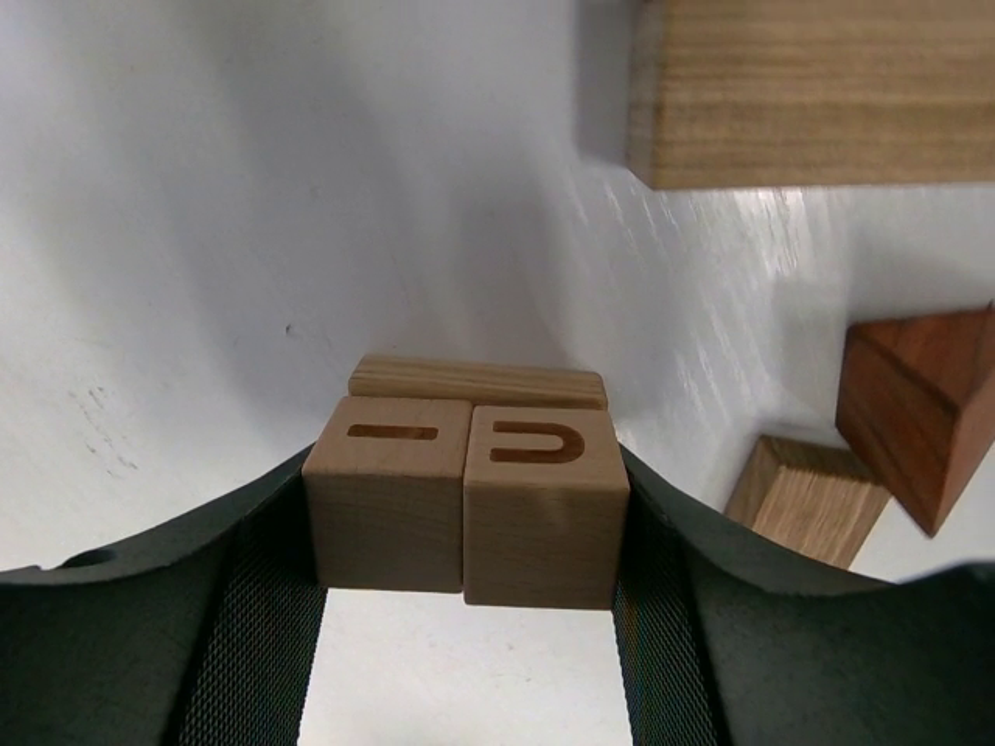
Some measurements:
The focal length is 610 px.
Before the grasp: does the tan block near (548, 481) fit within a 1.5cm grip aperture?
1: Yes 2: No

2: No

